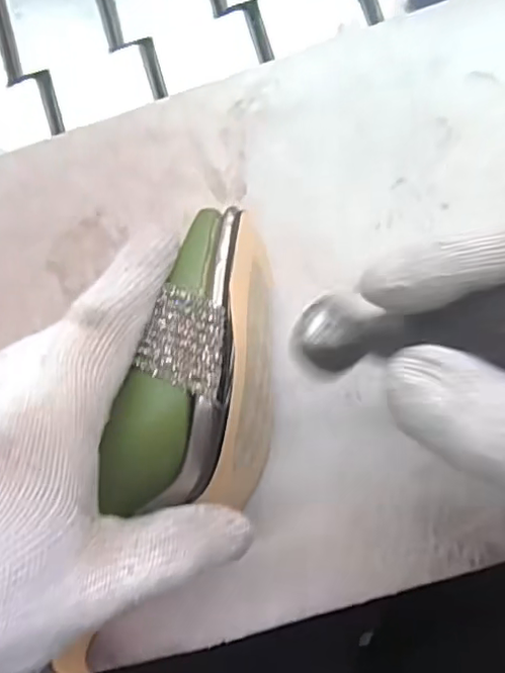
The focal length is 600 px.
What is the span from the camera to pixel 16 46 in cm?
36.1

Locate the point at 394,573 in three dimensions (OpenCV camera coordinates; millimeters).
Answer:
(61, 105, 263)

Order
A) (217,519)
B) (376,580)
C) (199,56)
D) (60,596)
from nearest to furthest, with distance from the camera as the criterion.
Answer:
(60,596)
(217,519)
(376,580)
(199,56)

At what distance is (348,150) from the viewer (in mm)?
298

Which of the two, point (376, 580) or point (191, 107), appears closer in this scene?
point (376, 580)

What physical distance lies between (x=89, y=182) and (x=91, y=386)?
14.2 cm

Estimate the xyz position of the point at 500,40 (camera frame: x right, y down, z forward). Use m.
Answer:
(0.111, -0.135, 0.312)

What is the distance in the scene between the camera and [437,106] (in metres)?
0.303

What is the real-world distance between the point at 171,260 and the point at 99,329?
0.042 meters

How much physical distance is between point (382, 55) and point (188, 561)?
249mm

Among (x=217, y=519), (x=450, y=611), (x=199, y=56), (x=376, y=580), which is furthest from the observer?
(x=450, y=611)

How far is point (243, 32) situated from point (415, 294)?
25.5 cm

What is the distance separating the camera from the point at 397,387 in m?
0.164

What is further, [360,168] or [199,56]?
[199,56]

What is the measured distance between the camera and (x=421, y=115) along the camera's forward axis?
11.90 inches

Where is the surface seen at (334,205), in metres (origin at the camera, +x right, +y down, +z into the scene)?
(0.036, -0.059, 0.292)

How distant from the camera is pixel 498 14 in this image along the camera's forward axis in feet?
1.033

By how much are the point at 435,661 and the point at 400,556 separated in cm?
26.7

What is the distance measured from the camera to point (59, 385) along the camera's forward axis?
17.6cm

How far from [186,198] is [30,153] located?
0.081m

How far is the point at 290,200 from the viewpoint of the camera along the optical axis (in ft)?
0.956

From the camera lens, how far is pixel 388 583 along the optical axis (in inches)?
10.32

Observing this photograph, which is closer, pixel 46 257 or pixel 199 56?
pixel 46 257
